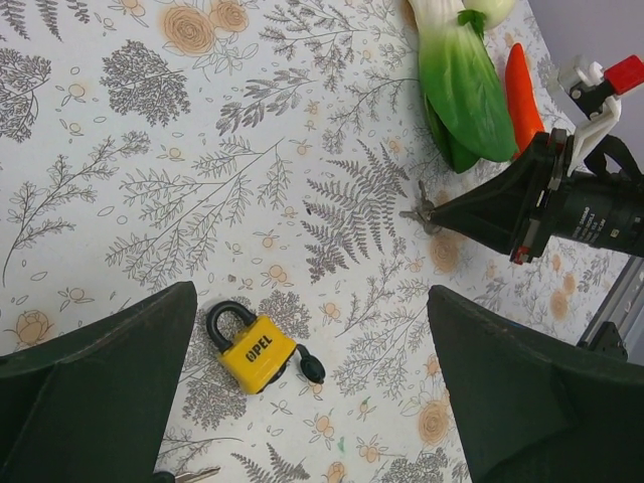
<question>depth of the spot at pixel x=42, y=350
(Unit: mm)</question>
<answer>84 millimeters</answer>
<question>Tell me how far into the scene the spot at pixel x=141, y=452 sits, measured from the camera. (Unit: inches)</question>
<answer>4.2 inches</answer>
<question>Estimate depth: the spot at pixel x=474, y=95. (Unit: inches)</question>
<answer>15.0 inches</answer>
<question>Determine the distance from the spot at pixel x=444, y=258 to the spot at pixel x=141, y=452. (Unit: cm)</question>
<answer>36.4 centimeters</answer>
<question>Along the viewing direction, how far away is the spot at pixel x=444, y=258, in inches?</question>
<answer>16.4 inches</answer>
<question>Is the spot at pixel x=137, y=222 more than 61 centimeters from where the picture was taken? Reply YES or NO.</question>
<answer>NO</answer>
